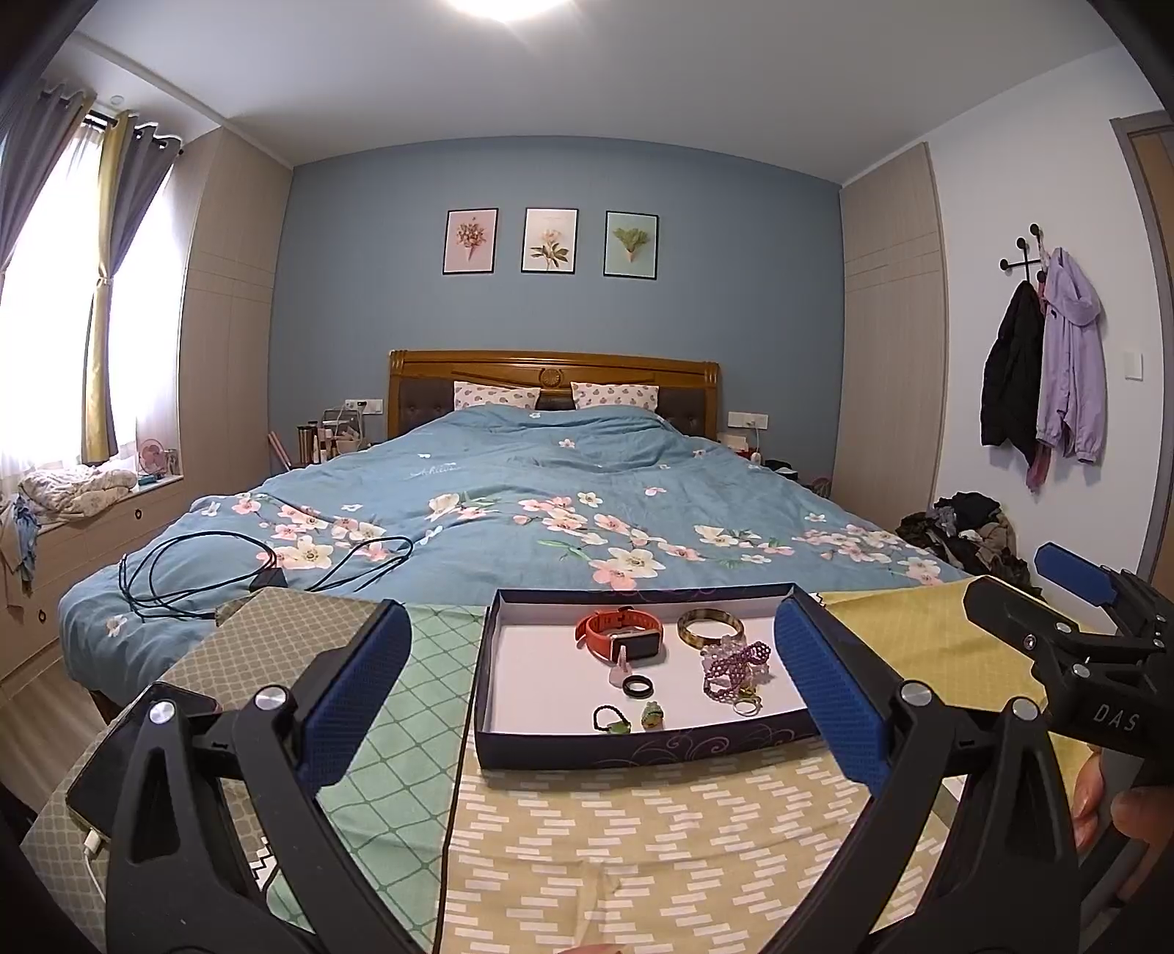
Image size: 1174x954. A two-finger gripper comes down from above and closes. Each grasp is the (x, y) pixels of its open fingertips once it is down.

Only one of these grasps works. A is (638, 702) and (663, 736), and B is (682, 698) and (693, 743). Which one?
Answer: A

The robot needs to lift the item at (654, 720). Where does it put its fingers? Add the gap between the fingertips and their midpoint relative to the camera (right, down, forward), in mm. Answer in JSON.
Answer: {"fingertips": [[627, 715], [677, 722]], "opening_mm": 35, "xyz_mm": [40, 165, 270]}

